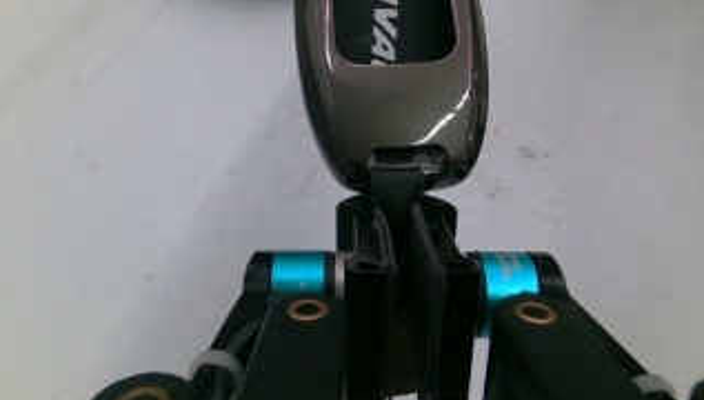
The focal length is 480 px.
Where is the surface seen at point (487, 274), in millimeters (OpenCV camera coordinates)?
(22, 12, 78)

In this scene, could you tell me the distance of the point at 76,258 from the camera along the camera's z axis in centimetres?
22.3

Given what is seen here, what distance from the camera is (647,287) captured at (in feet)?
0.74

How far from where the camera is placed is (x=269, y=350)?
0.201 ft

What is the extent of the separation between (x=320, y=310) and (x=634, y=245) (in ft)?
0.72

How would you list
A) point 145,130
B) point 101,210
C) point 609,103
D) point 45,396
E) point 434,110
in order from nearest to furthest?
point 434,110
point 45,396
point 101,210
point 145,130
point 609,103

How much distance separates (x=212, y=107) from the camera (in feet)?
0.88

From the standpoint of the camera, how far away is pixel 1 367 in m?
0.20

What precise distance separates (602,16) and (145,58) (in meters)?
0.29

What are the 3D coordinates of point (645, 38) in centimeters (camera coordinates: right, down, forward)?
(18.5, -10.2, 30.7)

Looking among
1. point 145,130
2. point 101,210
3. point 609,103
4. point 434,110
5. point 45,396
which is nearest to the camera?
point 434,110

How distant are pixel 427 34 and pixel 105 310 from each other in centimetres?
19.0

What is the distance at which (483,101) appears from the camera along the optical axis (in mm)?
92

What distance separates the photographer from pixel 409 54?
0.304 feet

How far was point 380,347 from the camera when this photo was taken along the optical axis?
78 mm

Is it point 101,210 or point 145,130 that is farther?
point 145,130

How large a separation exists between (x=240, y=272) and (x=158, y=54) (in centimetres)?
15.0

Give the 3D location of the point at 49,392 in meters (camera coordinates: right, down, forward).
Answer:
(-0.125, 0.080, 0.194)

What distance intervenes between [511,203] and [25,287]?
0.23m

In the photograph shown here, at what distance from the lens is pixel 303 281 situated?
0.08 metres

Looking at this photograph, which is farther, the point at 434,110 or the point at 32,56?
the point at 32,56

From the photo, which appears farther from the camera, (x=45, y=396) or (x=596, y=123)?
(x=596, y=123)

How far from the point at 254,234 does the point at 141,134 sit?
88mm
